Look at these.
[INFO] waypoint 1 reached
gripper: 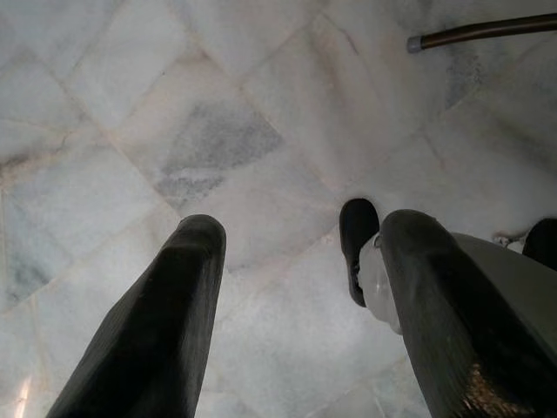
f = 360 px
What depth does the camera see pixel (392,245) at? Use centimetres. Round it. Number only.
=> 9
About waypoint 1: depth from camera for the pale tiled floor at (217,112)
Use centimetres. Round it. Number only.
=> 65
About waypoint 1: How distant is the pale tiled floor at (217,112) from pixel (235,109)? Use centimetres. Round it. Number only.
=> 3
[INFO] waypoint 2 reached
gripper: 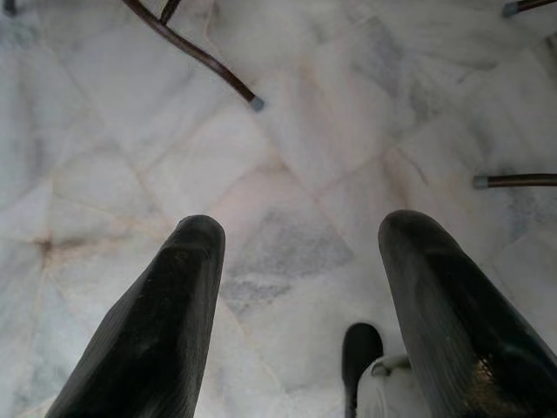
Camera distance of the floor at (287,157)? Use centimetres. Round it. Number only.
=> 70
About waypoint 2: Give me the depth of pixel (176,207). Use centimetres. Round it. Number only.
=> 68
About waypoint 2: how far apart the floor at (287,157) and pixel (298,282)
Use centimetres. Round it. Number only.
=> 24
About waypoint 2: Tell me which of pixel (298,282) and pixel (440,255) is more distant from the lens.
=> pixel (298,282)
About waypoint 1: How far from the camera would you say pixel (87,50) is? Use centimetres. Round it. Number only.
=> 67
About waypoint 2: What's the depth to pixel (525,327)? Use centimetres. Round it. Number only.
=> 6
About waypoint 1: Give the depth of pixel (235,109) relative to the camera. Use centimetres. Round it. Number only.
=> 64
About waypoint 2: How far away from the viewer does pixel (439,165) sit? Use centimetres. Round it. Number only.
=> 69
